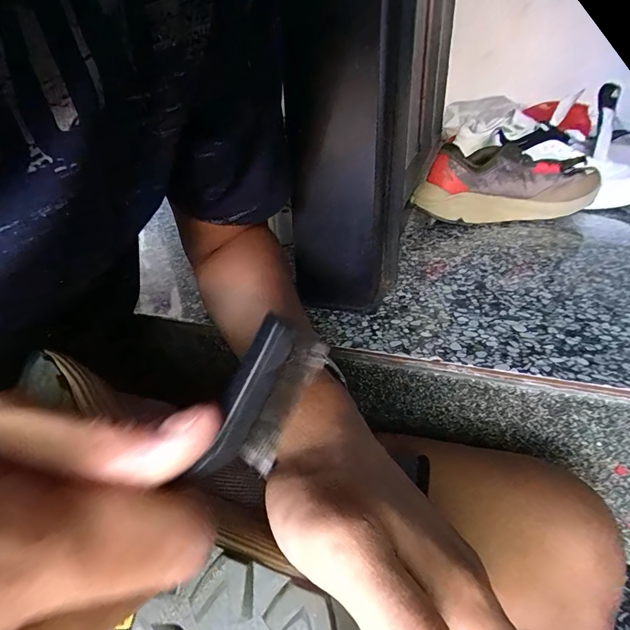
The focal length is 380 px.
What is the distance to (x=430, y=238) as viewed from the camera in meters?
0.552

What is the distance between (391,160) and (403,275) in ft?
0.446

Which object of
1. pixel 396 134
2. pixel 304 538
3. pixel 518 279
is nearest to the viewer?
pixel 304 538

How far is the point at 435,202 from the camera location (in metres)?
0.571

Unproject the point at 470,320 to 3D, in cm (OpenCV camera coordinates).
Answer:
(14.4, 0.5, 35.0)

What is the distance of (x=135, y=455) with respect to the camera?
0.093m

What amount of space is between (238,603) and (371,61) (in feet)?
1.075

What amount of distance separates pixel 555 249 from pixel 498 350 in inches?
11.57

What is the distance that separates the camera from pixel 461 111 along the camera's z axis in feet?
4.855

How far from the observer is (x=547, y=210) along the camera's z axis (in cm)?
60.4

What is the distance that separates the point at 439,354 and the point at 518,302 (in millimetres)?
137

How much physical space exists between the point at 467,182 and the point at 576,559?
1.606 feet

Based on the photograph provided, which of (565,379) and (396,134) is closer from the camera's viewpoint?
(565,379)

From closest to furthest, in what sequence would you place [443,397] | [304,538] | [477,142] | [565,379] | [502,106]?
[304,538] < [565,379] < [443,397] < [477,142] < [502,106]

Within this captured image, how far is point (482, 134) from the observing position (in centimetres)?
93.1

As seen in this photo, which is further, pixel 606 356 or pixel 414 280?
pixel 414 280

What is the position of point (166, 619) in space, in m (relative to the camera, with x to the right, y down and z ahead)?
(-0.054, 0.110, 0.136)

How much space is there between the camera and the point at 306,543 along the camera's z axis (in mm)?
125

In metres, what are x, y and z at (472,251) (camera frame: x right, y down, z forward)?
(0.213, -0.085, 0.510)

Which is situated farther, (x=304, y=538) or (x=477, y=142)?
(x=477, y=142)

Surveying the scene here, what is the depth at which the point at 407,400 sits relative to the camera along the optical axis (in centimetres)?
32.1

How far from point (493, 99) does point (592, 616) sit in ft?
5.492

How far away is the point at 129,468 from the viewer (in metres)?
0.091
